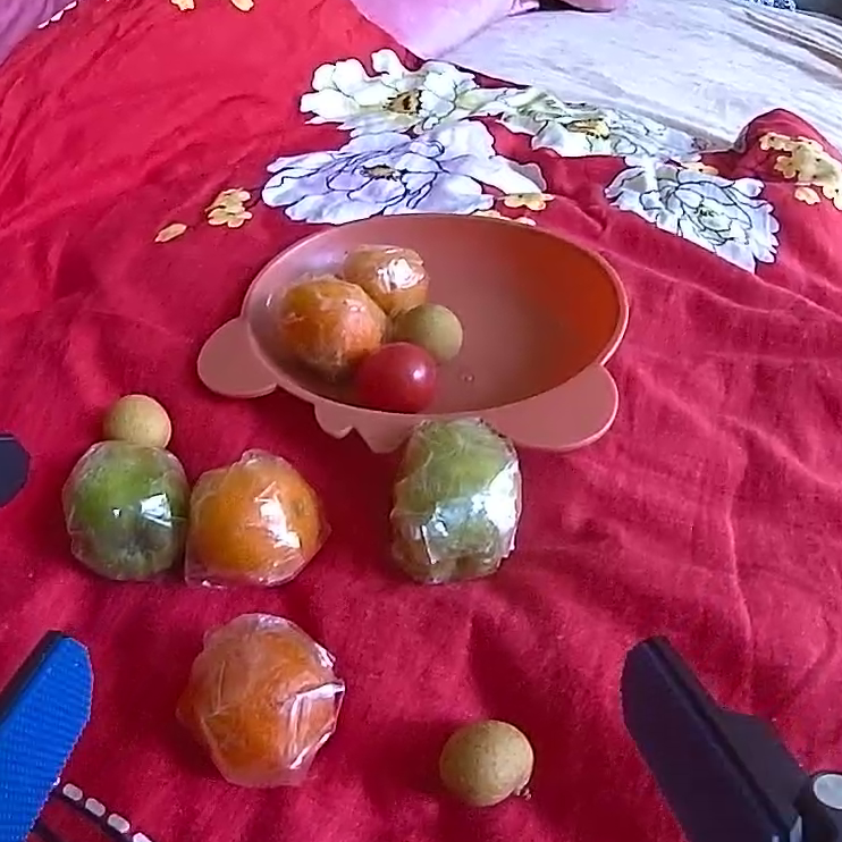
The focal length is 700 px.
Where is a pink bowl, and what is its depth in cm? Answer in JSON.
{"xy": [542, 308], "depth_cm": 28.3}
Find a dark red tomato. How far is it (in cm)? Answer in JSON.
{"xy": [397, 379], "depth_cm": 24.8}
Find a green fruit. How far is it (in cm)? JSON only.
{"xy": [126, 491], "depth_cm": 20.8}
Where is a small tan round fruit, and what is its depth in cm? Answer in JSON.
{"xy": [486, 764], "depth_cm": 15.4}
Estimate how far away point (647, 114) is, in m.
0.51
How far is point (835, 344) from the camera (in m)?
0.25
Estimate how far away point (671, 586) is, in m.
0.19
